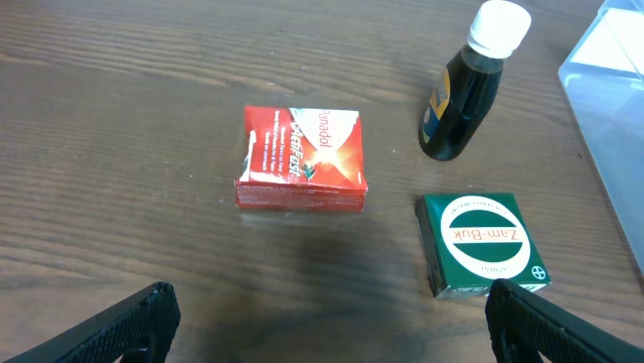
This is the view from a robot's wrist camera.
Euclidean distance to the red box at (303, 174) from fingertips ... 121 mm.
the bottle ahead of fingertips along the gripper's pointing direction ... 153 mm.
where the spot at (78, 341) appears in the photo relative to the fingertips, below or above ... Below.
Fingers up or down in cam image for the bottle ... Up.
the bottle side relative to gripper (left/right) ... Right.
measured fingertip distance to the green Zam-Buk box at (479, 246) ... 140 mm.
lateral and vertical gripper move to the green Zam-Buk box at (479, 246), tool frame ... Right 95 mm and down 50 mm.
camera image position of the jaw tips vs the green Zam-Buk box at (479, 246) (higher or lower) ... Lower.
